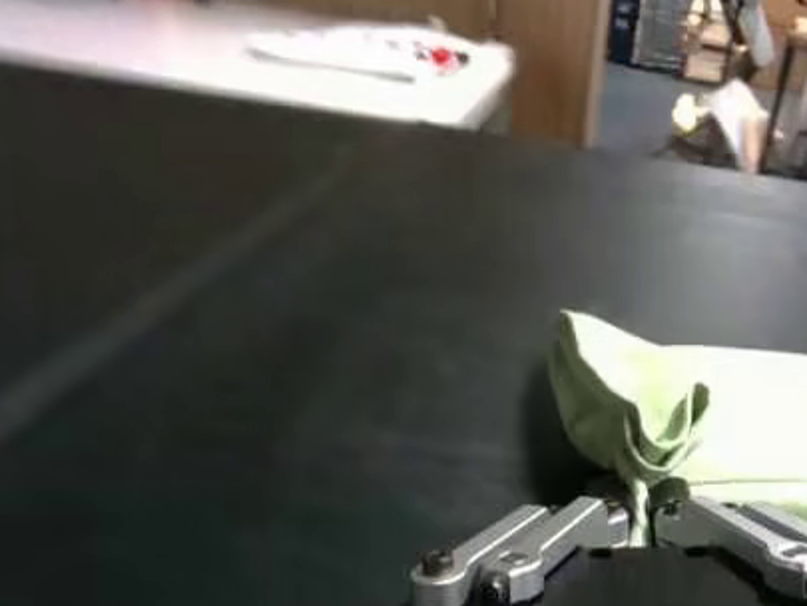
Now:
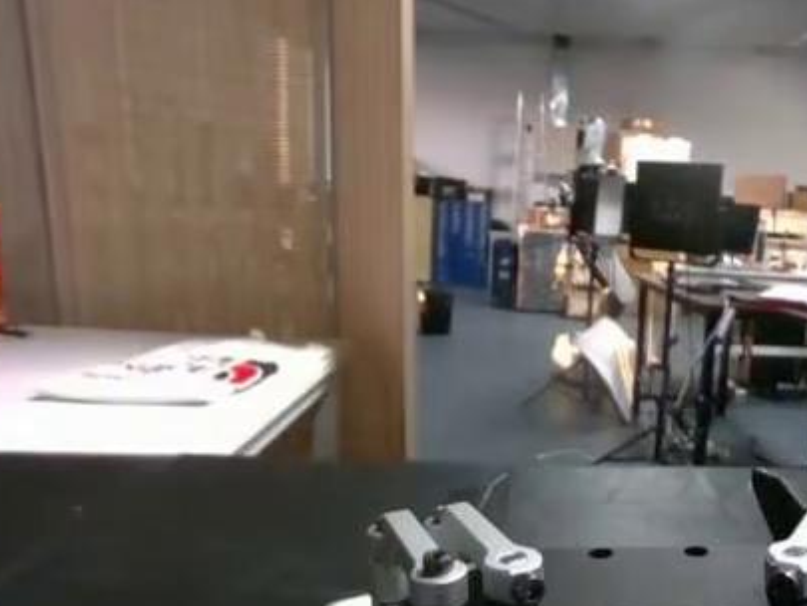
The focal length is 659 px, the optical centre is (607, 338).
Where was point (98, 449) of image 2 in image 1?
[332, 106]
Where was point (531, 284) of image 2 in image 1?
[650, 37]
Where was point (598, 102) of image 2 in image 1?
out of view
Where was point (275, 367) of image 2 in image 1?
[466, 58]
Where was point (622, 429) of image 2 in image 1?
hidden
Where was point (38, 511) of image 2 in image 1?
[309, 148]
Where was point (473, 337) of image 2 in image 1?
hidden
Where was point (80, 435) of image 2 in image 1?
[308, 92]
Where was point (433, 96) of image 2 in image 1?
out of view
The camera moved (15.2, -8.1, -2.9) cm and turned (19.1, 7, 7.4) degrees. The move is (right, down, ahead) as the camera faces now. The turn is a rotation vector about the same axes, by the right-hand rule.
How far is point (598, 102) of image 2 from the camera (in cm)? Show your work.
Same point in image 1: out of view, so can't triangulate
Depth: about 697.7 cm
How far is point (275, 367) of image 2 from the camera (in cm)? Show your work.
Same point in image 1: (466, 58)
Lens distortion: small
Corrected for the turn = (466, 58) rotated by (-19.1, -7, -7.4) degrees = (373, 311)
Parallax in x = 373 - 275 = 98 px
Pixels from centre = 373 - 607 = -234 px
Depth = (focal length * move right - pixels from centre * move ahead) / parallax = (659 * 15.2 - (-234) * (-2.9)) / 98 = (10016.8 - 678.6) / 98 = 9338.2 / 98 = 95.3 cm
